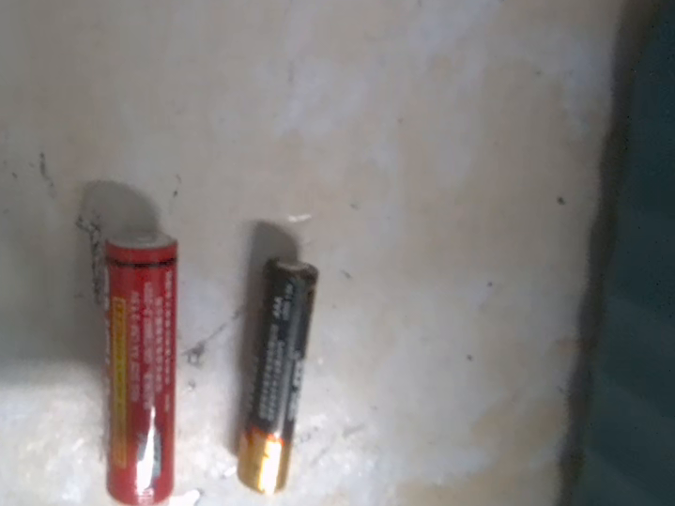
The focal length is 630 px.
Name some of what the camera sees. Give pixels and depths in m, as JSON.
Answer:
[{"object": "red cylindrical battery", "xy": [142, 372], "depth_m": 0.108}, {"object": "black copper-ended battery", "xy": [277, 375], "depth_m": 0.122}]

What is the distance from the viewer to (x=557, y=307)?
0.150 metres

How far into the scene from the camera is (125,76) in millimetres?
106

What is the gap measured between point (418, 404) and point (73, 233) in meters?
0.080

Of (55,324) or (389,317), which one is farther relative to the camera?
(389,317)

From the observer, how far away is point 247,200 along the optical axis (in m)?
0.120

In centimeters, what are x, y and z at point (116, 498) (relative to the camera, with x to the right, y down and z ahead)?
(-4.1, 4.3, 11.4)

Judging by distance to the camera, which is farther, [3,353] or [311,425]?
[311,425]

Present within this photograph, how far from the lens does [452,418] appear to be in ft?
0.487

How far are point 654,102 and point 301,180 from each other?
0.207ft

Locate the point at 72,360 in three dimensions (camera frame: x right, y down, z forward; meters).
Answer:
(-0.051, 0.020, 0.115)

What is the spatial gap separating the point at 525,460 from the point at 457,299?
0.134ft

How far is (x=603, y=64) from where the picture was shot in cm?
13.9

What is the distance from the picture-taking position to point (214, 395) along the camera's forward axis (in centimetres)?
12.8

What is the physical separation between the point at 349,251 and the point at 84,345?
0.055 m

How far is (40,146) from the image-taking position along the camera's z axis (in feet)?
0.340

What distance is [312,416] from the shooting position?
0.137 m
